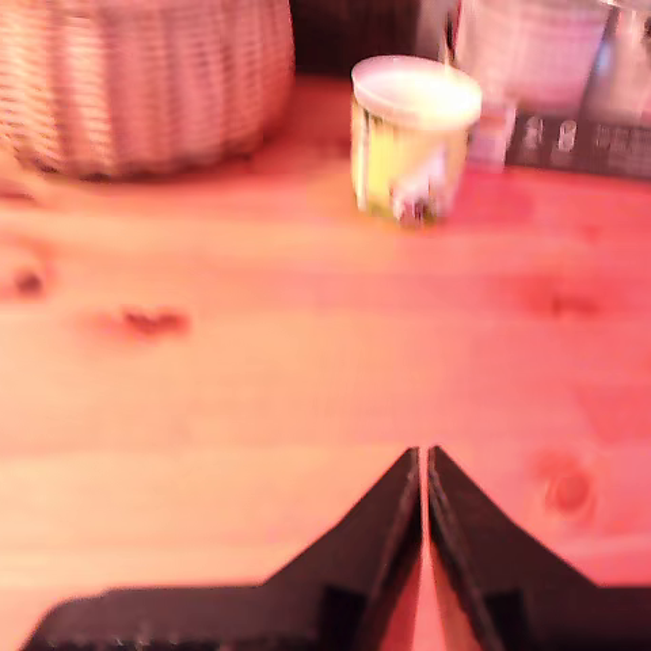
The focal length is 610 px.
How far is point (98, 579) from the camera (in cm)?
22.3
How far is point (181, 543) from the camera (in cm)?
23.7
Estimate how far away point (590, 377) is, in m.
0.334
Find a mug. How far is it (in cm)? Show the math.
Location: (411, 139)
Edges: (352, 138), (467, 140)
Apparent size = sqrt((467 - 352)^2 + (140 - 138)^2) = 115 px
Actual size: about 7.2 cm
Depth = focal length * actual size / apparent size = 610 * 7.2 / 115 = 38.2 cm
